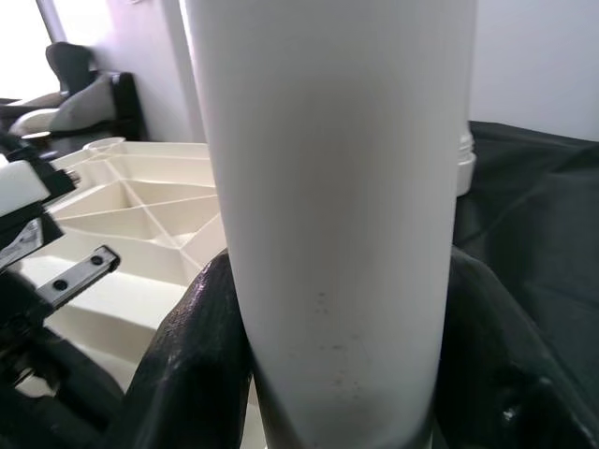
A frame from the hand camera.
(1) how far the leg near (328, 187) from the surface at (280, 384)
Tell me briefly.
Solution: Taking depth into account, the leg near (328, 187) and the surface at (280, 384) are 3cm apart.
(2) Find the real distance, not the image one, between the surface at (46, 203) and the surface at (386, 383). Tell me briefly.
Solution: The vector from the surface at (46, 203) to the surface at (386, 383) has a length of 13cm.
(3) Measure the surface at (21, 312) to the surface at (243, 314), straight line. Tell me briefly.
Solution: The real-world distance between the surface at (21, 312) and the surface at (243, 314) is approximately 13cm.
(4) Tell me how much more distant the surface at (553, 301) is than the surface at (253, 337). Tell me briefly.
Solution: Taking the surface at (253, 337) as the reference, the surface at (553, 301) is farther away by 18cm.
